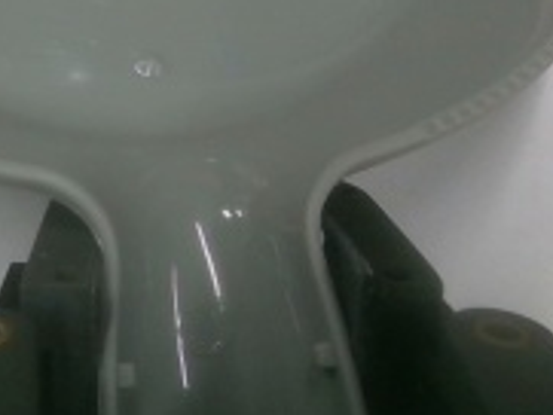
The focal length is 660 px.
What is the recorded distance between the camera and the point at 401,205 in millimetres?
113

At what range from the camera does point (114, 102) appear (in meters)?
0.126

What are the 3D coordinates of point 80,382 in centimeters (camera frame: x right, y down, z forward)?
(-2.2, 2.0, 7.4)

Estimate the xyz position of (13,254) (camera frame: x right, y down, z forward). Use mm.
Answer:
(-44, 8, 105)

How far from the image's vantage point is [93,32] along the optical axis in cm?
13.2

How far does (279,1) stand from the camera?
0.152 meters

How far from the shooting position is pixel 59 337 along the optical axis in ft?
0.236

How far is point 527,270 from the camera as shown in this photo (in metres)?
0.135

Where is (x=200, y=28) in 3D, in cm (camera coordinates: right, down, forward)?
(-1.7, -3.8, 14.1)

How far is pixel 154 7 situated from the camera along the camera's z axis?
0.139 metres

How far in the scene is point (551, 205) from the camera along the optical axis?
140 millimetres

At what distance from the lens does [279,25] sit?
15.0cm
